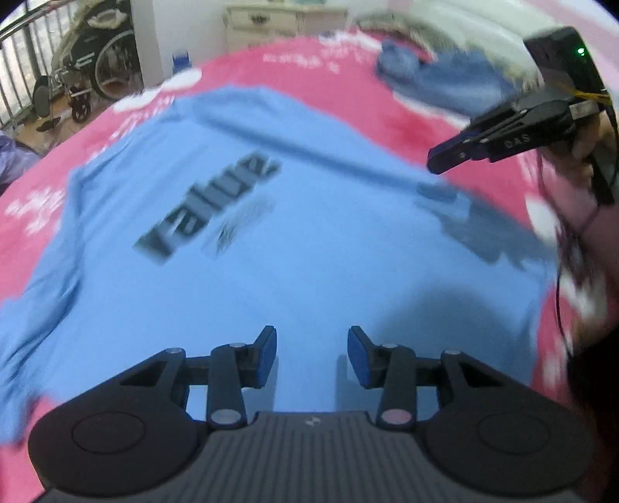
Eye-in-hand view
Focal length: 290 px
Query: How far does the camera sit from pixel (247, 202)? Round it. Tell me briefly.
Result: Roughly 28 centimetres.
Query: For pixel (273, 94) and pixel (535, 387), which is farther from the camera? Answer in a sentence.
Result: Pixel (273, 94) is more distant.
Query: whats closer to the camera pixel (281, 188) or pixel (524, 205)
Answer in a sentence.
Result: The closer one is pixel (281, 188).
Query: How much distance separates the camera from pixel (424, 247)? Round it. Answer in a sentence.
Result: I'd estimate 27 centimetres.
